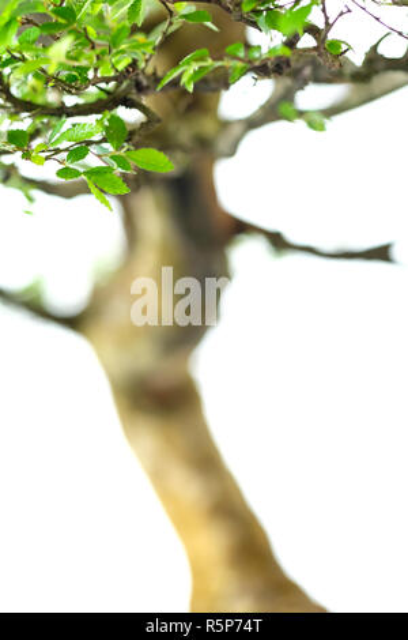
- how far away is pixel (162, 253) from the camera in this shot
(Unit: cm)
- 55.0 cm
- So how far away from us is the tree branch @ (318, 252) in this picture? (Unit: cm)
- 47.2 cm
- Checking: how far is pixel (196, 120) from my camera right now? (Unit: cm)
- 48.1 cm
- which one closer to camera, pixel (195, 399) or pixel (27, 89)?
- Pixel (27, 89)
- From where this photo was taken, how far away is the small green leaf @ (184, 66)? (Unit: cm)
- 30.1 cm
